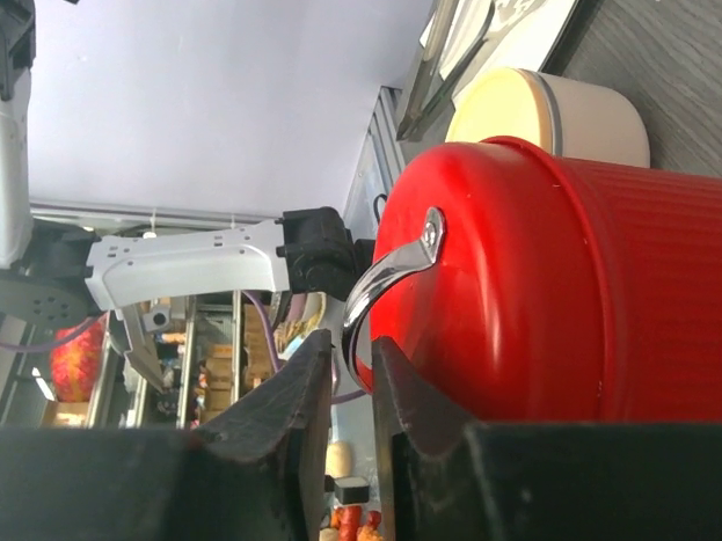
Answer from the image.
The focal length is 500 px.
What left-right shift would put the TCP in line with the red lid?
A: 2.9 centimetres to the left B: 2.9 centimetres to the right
B
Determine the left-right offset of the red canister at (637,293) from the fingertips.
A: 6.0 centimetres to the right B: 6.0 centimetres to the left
A
